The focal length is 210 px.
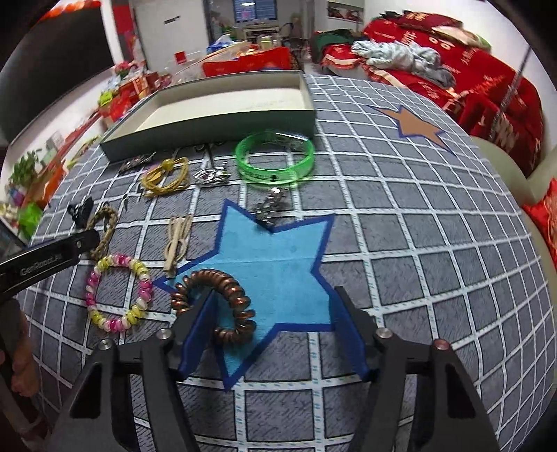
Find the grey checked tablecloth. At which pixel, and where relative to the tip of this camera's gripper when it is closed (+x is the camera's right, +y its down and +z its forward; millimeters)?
[400, 222], offset (103, -49, 24)

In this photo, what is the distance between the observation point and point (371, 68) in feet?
3.391

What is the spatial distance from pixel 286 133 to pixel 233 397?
23.1cm

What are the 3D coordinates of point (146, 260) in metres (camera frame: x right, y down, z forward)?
(-0.097, 0.018, 0.145)

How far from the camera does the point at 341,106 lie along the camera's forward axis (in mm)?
275

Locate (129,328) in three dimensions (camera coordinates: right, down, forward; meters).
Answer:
(-0.100, 0.063, 0.115)

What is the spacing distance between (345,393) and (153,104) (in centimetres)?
50.2

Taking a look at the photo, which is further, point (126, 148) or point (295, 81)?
point (295, 81)

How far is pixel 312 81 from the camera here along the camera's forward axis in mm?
354

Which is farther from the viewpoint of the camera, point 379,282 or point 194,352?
point 379,282

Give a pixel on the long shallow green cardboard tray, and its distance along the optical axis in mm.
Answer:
[216,123], 202 mm

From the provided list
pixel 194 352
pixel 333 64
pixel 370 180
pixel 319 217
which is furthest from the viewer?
pixel 333 64

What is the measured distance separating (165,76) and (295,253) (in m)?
3.672

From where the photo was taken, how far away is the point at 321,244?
14.6 centimetres

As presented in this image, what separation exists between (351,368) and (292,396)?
0.037 m

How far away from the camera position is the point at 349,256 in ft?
0.459

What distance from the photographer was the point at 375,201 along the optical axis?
0.166 meters

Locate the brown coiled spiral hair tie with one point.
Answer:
(216, 302)

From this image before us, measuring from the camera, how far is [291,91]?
311 mm

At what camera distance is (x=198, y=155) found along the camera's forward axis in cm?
21.2
